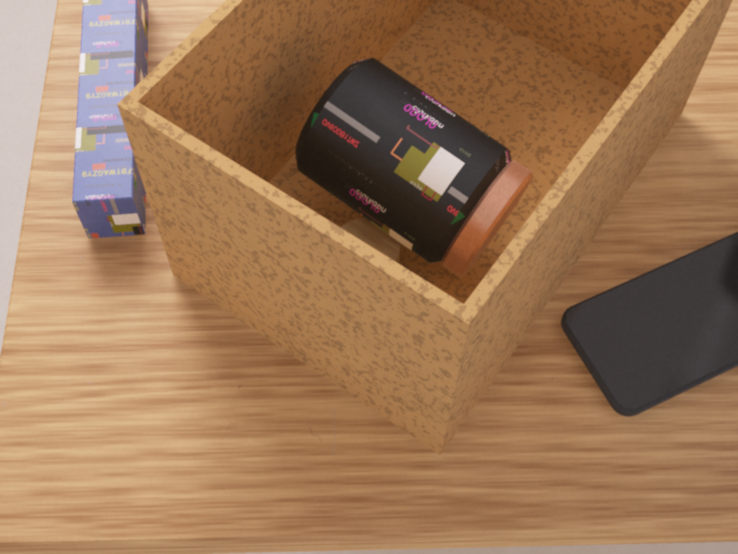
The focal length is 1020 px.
Please compute the straight-line distance between the jar @ x=410, y=165 and the box @ x=99, y=121.
[A] 0.213 m
[B] 0.325 m
A
Depth estimate for the spot at pixel x=42, y=365, please.
[A] 0.291 m
[B] 0.608 m
[C] 1.273 m
[D] 0.139 m
B
Distance, the spot at pixel x=702, y=237 to the spot at pixel x=256, y=98?
[A] 0.296 m
[B] 0.567 m
A
What distance separates the box @ x=99, y=121 from the camera?
[A] 0.330 m
[B] 2.427 m
[C] 1.248 m
[D] 0.641 m
D
Give me the range from the camera to the spot at pixel x=702, y=237.
[A] 0.332 m
[B] 0.655 m
B
Along the viewing direction, how far away is the jar @ x=410, y=165?
[A] 2.534 m
[B] 0.556 m
[C] 1.186 m
[D] 5.412 m
B
Can you tell how far the spot at pixel x=682, y=305 is from the camera?
[A] 0.284 m
[B] 2.994 m
[C] 0.623 m
[D] 1.365 m
C
